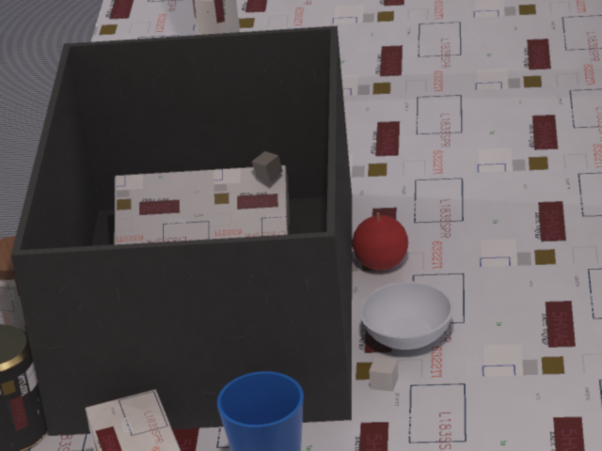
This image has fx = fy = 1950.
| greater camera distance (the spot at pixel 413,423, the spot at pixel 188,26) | The spot at pixel 188,26. |
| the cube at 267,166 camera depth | 2.10 m. |
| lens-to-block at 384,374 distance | 1.92 m. |
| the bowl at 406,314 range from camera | 2.03 m. |
